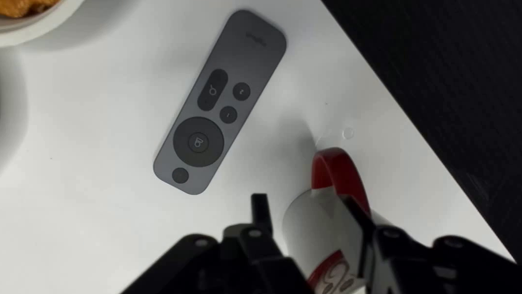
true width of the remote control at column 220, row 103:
5cm
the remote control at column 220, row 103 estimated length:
15cm
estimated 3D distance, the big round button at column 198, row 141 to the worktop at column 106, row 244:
12cm
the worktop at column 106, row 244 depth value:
31cm
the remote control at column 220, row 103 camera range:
27cm
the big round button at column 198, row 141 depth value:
28cm
